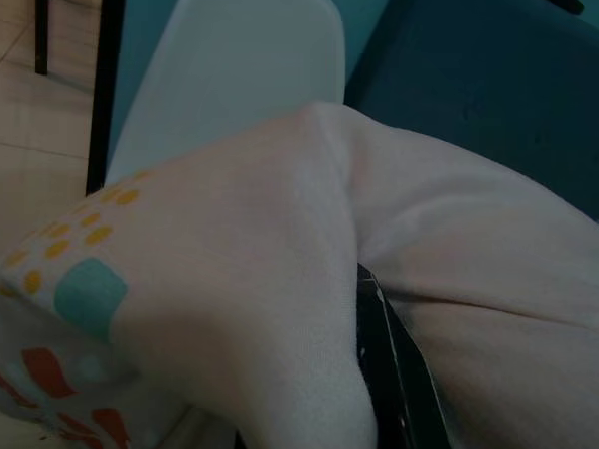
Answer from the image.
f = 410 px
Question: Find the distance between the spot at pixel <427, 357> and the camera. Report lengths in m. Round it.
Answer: 0.08

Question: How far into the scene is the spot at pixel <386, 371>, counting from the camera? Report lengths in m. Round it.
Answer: 0.06

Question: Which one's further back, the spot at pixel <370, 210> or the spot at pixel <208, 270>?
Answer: spot at pixel <370, 210>

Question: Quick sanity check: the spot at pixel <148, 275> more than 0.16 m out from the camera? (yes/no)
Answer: No.

